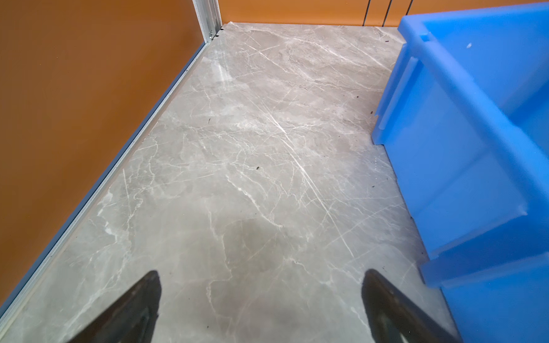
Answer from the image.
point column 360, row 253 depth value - 7.4 in
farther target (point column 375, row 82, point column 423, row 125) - Point column 375, row 82
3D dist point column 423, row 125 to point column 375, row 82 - 6.6 in
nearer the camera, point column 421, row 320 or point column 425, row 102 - Point column 421, row 320
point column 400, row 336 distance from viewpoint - 3.3 in
